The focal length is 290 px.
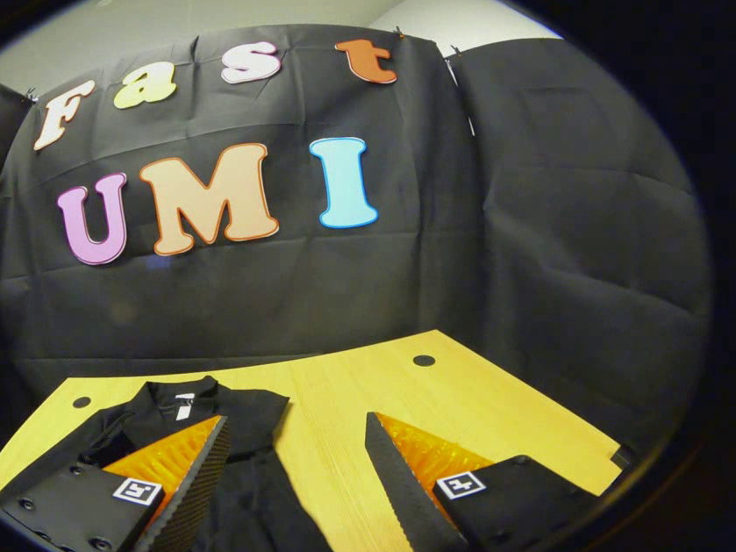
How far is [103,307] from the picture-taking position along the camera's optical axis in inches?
22.74

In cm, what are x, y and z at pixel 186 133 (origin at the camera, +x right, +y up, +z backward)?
(-49.3, 52.2, -65.3)

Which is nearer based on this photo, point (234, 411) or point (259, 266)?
point (234, 411)

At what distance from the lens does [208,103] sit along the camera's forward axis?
67.0 cm

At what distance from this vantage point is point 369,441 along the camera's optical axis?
0.130m

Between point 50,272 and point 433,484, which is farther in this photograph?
point 50,272

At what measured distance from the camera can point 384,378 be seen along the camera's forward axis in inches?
23.40

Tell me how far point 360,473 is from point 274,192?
2.533ft

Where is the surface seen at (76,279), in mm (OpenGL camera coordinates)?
(-850, 31, -536)

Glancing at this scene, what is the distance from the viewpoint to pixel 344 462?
0.321 meters

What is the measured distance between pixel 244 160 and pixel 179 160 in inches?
7.65

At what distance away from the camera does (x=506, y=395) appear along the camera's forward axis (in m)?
0.507

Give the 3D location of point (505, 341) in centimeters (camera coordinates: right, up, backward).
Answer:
(56.9, -26.4, -104.5)

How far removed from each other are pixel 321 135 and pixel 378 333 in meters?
0.719

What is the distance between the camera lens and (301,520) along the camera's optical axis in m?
0.201

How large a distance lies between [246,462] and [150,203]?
78.2 cm

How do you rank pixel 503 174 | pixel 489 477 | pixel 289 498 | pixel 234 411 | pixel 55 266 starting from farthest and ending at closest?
pixel 503 174
pixel 55 266
pixel 234 411
pixel 289 498
pixel 489 477

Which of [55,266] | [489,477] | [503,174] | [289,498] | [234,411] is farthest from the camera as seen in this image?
[503,174]

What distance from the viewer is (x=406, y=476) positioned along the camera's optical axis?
82mm

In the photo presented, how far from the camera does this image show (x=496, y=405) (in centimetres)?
47.8

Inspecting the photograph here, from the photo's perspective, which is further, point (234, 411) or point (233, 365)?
point (233, 365)

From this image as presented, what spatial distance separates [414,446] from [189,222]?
806 mm

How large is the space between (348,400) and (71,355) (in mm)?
908
